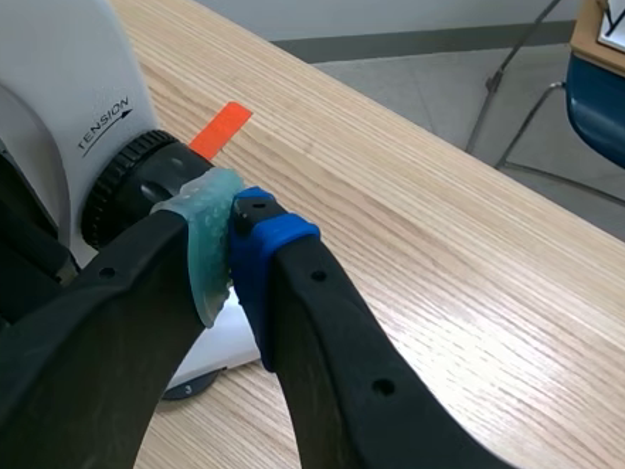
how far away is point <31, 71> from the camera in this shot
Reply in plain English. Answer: 14.6cm or so.
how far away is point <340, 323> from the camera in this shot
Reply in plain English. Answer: 8.2cm or so.
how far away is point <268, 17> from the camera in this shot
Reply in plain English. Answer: 117.9cm or so.
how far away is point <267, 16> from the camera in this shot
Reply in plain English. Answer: 117.7cm or so.
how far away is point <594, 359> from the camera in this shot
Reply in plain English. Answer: 35.7cm or so.
